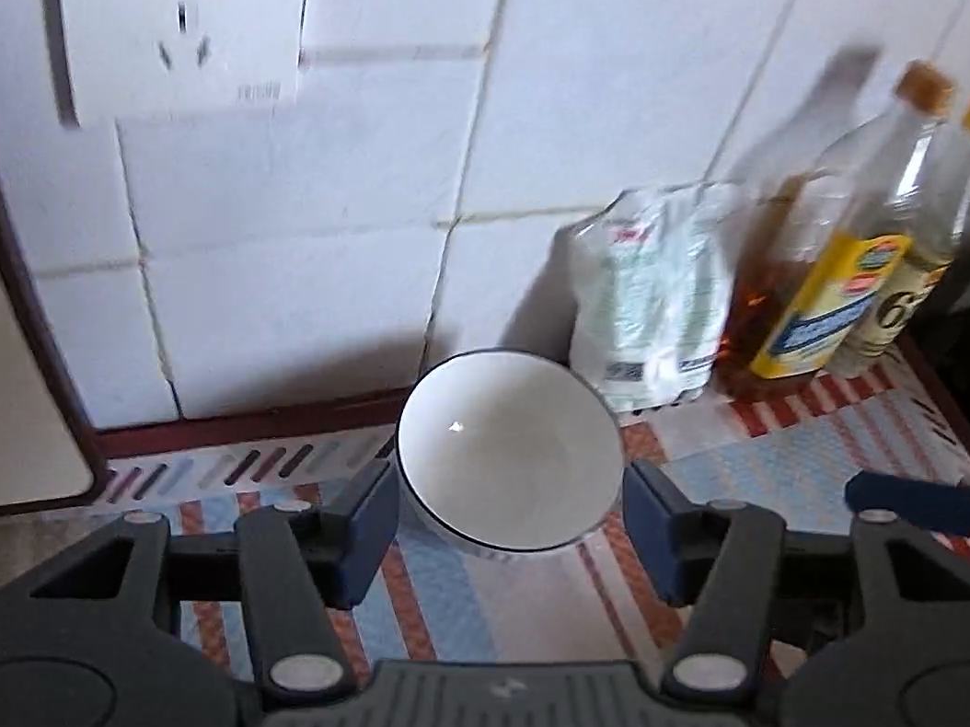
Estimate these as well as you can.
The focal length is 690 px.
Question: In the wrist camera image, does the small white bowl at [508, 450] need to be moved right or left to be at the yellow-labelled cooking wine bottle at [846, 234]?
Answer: Right.

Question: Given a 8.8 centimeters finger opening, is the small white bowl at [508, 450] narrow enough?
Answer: No.

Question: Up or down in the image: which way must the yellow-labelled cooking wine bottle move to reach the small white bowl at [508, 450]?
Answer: Down.

